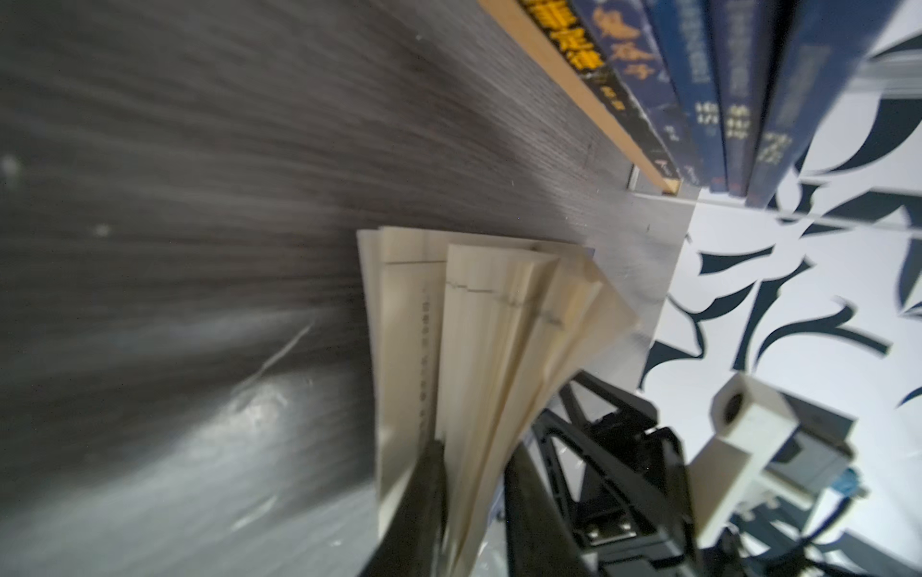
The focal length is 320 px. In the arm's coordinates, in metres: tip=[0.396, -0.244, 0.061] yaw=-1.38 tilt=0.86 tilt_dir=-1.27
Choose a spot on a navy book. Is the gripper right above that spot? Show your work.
Navy book: pixel (702, 113)
Where the gripper would land: (378, 388)
Gap right in the picture ≈ 0.058 m
Gap up in the picture ≈ 0.088 m
Picture right, in the arm's axes = (cos(yaw), sin(yaw)) = (cos(-1.38), sin(-1.38)) = (0.190, -0.982)
Picture up, in the arm's axes = (-sin(yaw), cos(yaw)) = (0.982, 0.190)
Move = gap right · picture right + gap up · picture up = 0.058 · (0.190, -0.982) + 0.088 · (0.982, 0.190) = (0.097, -0.040) m
New position = tip + move = (0.396, -0.244) + (0.097, -0.040) = (0.493, -0.284) m
Length of the move = √(0.097² + (-0.040)²) = 0.105 m
Lined up (within 0.02 m)? 0.105 ≥ 0.02, so no
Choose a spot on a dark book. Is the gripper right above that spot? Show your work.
Dark book: pixel (564, 37)
Where the gripper would land: (378, 388)
Gap right in the picture ≈ 0.031 m
Gap up in the picture ≈ 0.103 m
Picture right, in the arm's axes = (cos(yaw), sin(yaw)) = (cos(-1.38), sin(-1.38)) = (0.190, -0.982)
Picture up, in the arm's axes = (-sin(yaw), cos(yaw)) = (0.982, 0.190)
Move = gap right · picture right + gap up · picture up = 0.031 · (0.190, -0.982) + 0.103 · (0.982, 0.190) = (0.107, -0.011) m
New position = tip + move = (0.396, -0.244) + (0.107, -0.011) = (0.503, -0.255) m
Length of the move = √(0.107² + (-0.011)²) = 0.108 m
Lined up (within 0.02 m)? 0.108 ≥ 0.02, so no
